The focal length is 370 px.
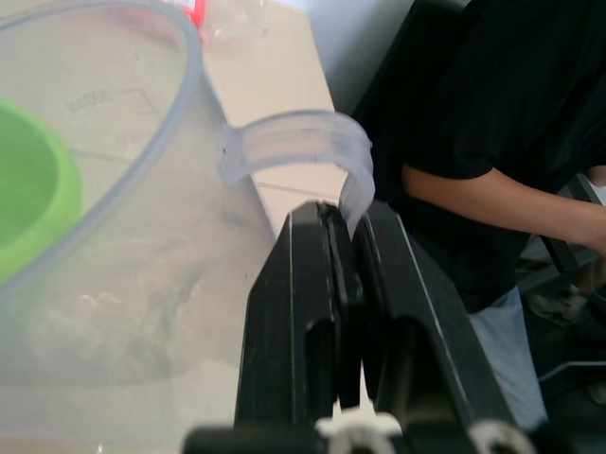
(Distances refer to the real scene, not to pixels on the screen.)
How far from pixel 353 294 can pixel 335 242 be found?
0.011 metres

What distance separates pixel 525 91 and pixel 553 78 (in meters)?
0.036

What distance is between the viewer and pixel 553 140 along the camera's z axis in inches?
20.66

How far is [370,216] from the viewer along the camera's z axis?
2.83 inches

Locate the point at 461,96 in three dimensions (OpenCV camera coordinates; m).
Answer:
(0.216, -0.173, 0.502)

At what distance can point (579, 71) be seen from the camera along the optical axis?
1.511 feet

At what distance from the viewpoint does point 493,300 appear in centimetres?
77.8

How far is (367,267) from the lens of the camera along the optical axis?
6.5 cm

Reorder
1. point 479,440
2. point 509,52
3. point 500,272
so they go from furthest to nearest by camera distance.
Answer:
point 500,272
point 509,52
point 479,440

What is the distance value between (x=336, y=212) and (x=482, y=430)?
4.5 cm

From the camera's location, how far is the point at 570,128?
0.503m

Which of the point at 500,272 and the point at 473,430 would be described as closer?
the point at 473,430

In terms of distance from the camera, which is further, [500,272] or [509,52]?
[500,272]

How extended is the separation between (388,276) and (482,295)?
0.803 meters

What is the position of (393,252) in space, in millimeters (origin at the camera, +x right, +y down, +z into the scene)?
(16, 5, 65)

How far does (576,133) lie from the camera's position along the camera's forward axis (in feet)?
1.678

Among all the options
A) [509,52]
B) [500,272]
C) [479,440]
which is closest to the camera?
[479,440]

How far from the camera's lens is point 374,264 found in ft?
0.206

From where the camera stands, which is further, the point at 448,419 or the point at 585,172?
the point at 585,172

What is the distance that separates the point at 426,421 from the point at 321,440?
0.067 feet

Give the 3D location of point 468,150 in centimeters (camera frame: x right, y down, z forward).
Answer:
(23.2, -10.3, 51.8)

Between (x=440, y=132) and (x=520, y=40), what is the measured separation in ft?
0.472

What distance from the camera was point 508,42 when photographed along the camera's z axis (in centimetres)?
47.0
